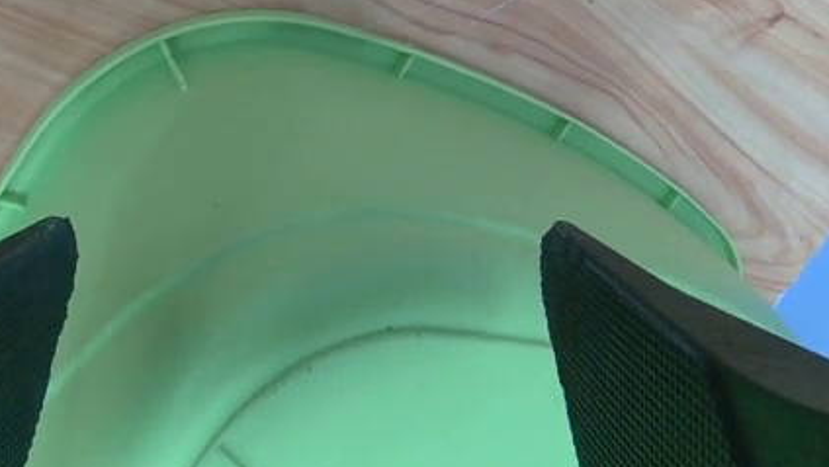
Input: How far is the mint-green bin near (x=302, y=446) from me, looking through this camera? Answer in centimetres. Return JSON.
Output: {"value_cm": 15.2}
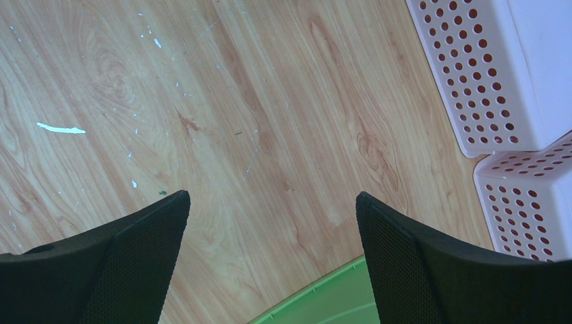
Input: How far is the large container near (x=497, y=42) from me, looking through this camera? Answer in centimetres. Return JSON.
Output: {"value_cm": 26.3}
